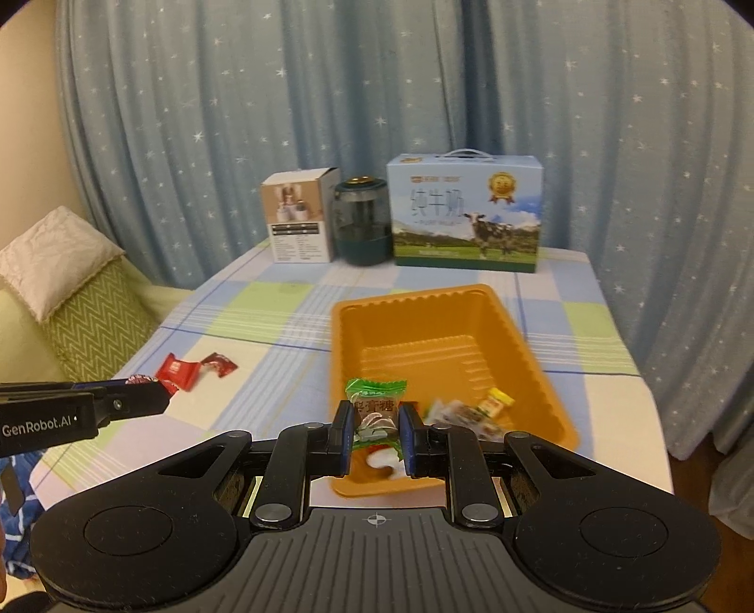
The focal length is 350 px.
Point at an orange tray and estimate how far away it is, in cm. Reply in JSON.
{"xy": [451, 341], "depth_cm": 47.8}
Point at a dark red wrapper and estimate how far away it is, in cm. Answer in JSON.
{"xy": [176, 371], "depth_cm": 45.4}
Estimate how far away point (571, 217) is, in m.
0.693
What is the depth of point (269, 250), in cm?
82.9
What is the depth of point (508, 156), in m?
0.591
